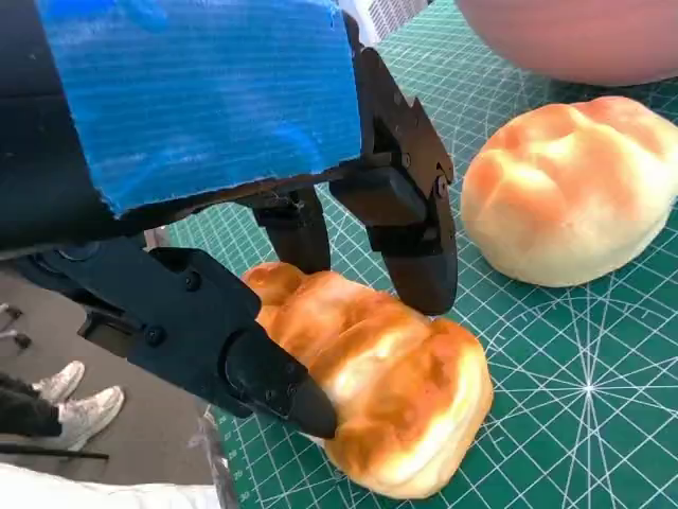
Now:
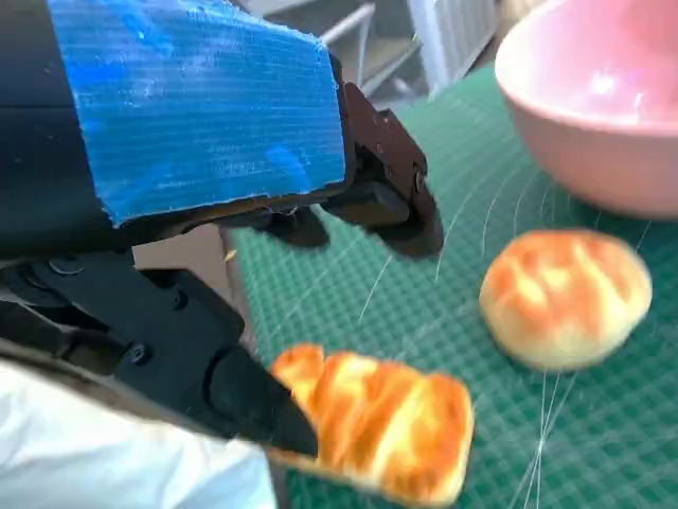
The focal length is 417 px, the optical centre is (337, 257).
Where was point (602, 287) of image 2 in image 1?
[624, 146]
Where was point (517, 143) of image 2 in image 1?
[471, 68]
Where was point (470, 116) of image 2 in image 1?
[414, 58]
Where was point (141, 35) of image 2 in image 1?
moved
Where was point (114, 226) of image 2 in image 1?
on the gripper
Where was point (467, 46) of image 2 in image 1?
hidden
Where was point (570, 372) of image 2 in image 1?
[602, 286]
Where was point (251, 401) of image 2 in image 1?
on the gripper
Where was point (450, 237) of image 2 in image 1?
hidden
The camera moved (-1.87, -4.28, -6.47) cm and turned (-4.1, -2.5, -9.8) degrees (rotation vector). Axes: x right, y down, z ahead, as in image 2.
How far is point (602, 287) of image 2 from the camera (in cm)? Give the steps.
Same point in image 1: (624, 146)
Lens distortion: small
Corrected for the turn = (624, 146) rotated by (4.1, 2.5, 9.8) degrees = (675, 164)
Shift in y = 164 - 287 = -123 px
Pixels from centre = 164 - 257 = -93 px
Depth = (focal length * move down - pixels from centre * move ahead) / shift = (417 * (-4.28) - (-93) * (-6.47)) / (-123) = (-1784.76 - 601.71) / (-123) = -2386.47 / (-123) = 19.4 cm
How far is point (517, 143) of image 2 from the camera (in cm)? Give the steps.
Same point in image 1: (471, 68)
Lens distortion: small
Corrected for the turn = (471, 68) rotated by (4.1, 2.5, 9.8) degrees = (531, 56)
Shift in y = 56 - 143 = -87 px
Pixels from centre = 56 - 257 = -201 px
Depth = (focal length * move down - pixels from centre * move ahead) / shift = (417 * (-4.28) - (-201) * (-6.47)) / (-87) = (-1784.76 - 1300.47) / (-87) = -3085.23 / (-87) = 35.5 cm
